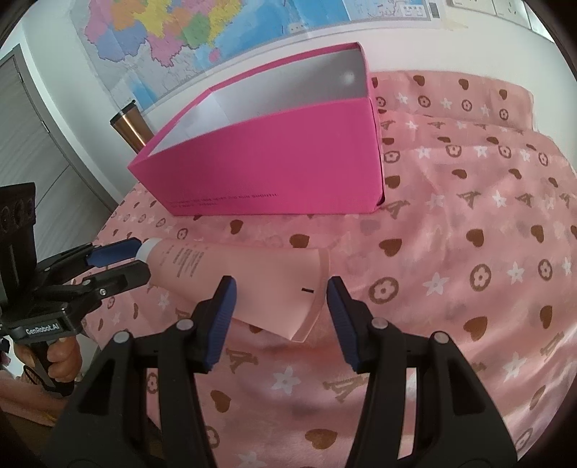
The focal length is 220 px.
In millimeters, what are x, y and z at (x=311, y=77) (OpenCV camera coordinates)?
(51, -242, 298)

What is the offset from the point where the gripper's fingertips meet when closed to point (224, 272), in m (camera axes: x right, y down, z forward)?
(-0.036, -0.007, 0.007)

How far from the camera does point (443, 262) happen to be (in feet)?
0.42

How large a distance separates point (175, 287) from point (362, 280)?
139 mm

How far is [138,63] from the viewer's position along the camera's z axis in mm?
388

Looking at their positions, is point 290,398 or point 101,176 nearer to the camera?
point 290,398

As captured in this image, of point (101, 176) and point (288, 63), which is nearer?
point (288, 63)

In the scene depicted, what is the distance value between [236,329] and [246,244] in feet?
0.28

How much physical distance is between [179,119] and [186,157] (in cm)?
17.9

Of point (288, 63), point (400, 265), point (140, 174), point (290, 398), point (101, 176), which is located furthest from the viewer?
point (101, 176)

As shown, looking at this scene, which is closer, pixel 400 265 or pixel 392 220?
pixel 400 265

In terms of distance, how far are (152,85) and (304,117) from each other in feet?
1.91

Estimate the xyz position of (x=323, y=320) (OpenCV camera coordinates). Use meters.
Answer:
(0.030, 0.065, 0.142)

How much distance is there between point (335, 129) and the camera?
5.04 inches

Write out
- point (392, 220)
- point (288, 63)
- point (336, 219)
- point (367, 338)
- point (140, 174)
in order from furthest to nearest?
point (288, 63)
point (140, 174)
point (336, 219)
point (392, 220)
point (367, 338)

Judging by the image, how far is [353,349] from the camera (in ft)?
0.23

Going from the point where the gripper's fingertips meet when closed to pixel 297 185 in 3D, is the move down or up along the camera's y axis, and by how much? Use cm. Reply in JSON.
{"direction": "up", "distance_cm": 7.1}

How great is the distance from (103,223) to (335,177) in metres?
1.54

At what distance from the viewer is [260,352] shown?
0.14 meters

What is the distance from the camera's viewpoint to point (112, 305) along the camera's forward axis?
9.24 inches

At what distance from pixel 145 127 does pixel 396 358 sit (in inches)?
24.61

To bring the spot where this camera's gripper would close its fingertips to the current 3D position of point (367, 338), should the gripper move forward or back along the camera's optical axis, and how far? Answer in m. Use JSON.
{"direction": "back", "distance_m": 0.060}

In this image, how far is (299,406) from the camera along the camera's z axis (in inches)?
4.14

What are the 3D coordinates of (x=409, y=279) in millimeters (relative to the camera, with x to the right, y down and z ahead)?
(91, 37, 135)

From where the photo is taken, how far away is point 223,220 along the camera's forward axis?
0.25 metres

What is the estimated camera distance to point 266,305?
0.393ft

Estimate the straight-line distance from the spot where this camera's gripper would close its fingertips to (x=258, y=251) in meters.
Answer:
0.03
